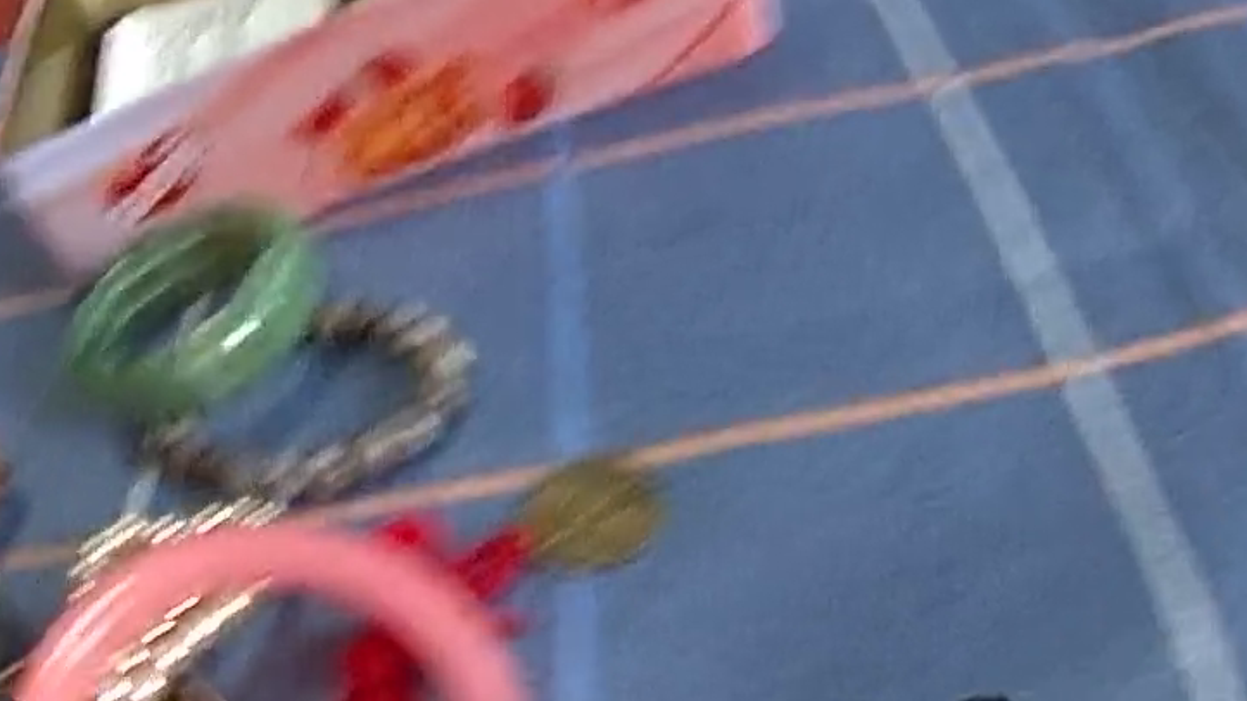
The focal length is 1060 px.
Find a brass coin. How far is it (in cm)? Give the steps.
Location: (591, 517)
Endpoints: (530, 546), (653, 484)
Apparent size = sqrt((653 - 530)^2 + (546 - 484)^2) = 138 px
Physical size: about 2.3 cm
Distance = focal length * physical size / apparent size = 1060 * 2.3 / 138 = 17.7 cm
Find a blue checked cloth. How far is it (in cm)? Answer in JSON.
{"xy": [1109, 328], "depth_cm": 16.5}
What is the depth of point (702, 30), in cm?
24.1
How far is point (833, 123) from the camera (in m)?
0.22
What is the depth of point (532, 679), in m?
0.16
